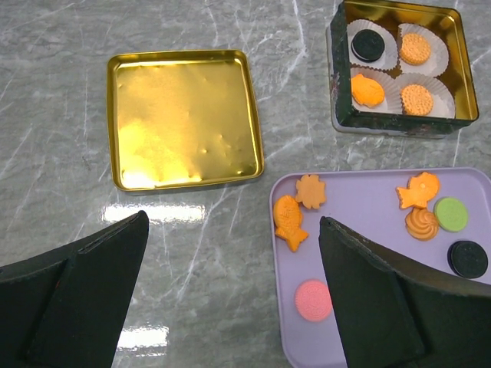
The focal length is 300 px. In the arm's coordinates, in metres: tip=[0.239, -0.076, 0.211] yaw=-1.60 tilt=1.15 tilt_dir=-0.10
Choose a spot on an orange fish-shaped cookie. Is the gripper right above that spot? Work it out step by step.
Orange fish-shaped cookie: pixel (287, 214)
Spot straight below the gripper: (212, 247)
Error right in the picture ≈ 0.081 m
Error up in the picture ≈ 0.037 m
Picture right, in the arm's axes = (cos(yaw), sin(yaw)) = (cos(-1.60), sin(-1.60)) = (-0.029, -1.000)
Picture up, in the arm's axes = (-sin(yaw), cos(yaw)) = (1.000, -0.029)
Move = error right × picture right + error up × picture up = 0.081 × (-0.029, -1.000) + 0.037 × (1.000, -0.029) = (0.035, -0.082) m
Target = tip + move = (0.239, -0.076) + (0.035, -0.082) = (0.274, -0.158) m
Distance to move = √(0.035² + (-0.082)²) = 0.089 m
Lined up (within 0.02 m)? 0.089 ≥ 0.02, so no
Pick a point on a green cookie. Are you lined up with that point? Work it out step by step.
Green cookie: pixel (450, 212)
Spot straight below the gripper: (212, 247)
Error right in the picture ≈ 0.299 m
Error up in the picture ≈ 0.049 m
Picture right, in the arm's axes = (cos(yaw), sin(yaw)) = (cos(-1.60), sin(-1.60)) = (-0.029, -1.000)
Picture up, in the arm's axes = (-sin(yaw), cos(yaw)) = (1.000, -0.029)
Move = error right × picture right + error up × picture up = 0.299 × (-0.029, -1.000) + 0.049 × (1.000, -0.029) = (0.040, -0.300) m
Target = tip + move = (0.239, -0.076) + (0.040, -0.300) = (0.279, -0.376) m
Distance to move = √(0.040² + (-0.300)²) = 0.303 m
Lined up (within 0.02 m)? 0.303 ≥ 0.02, so no
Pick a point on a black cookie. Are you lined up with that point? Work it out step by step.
Black cookie: pixel (367, 44)
Spot straight below the gripper: (212, 247)
Error right in the picture ≈ 0.201 m
Error up in the picture ≈ 0.281 m
Picture right, in the arm's axes = (cos(yaw), sin(yaw)) = (cos(-1.60), sin(-1.60)) = (-0.029, -1.000)
Picture up, in the arm's axes = (-sin(yaw), cos(yaw)) = (1.000, -0.029)
Move = error right × picture right + error up × picture up = 0.201 × (-0.029, -1.000) + 0.281 × (1.000, -0.029) = (0.275, -0.209) m
Target = tip + move = (0.239, -0.076) + (0.275, -0.209) = (0.514, -0.285) m
Distance to move = √(0.275² + (-0.209)²) = 0.345 m
Lined up (within 0.02 m)? 0.345 ≥ 0.02, so no
